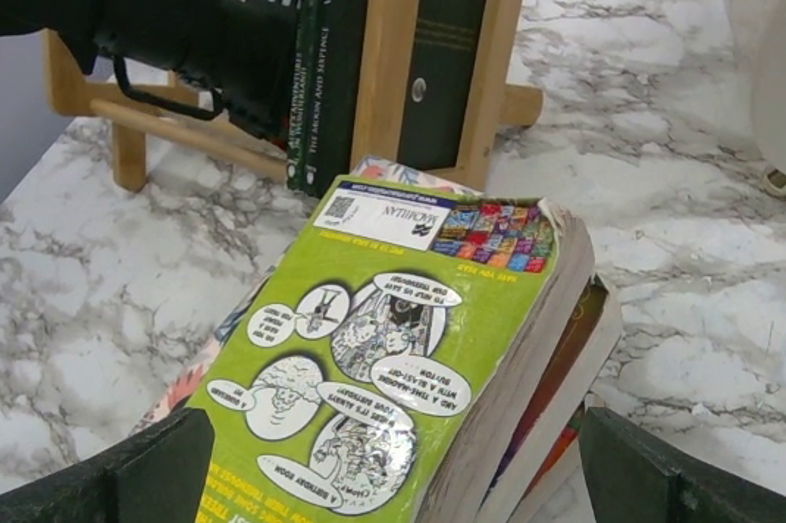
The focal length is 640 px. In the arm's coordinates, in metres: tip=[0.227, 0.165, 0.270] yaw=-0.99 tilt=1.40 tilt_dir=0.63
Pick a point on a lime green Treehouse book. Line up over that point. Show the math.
Lime green Treehouse book: at (378, 328)
Where the gripper would land: (474, 511)
Gap right in the image: about -0.030 m
Gap up in the image: about 0.071 m
Image right, in the arm's axes = (cos(yaw), sin(yaw)) = (cos(-0.99), sin(-0.99)) = (0.549, -0.836)
Image up, in the arm's axes = (-sin(yaw), cos(yaw)) = (0.836, 0.549)
Move = gap right * image right + gap up * image up = -0.030 * (0.549, -0.836) + 0.071 * (0.836, 0.549) = (0.043, 0.064) m
Goal = tip + move = (0.227, 0.165) + (0.043, 0.064) = (0.270, 0.229) m
Length of the move = sqrt(0.043^2 + 0.064^2) = 0.077 m
Lined up to begin with (within 0.02 m)? 0.077 >= 0.02, so no
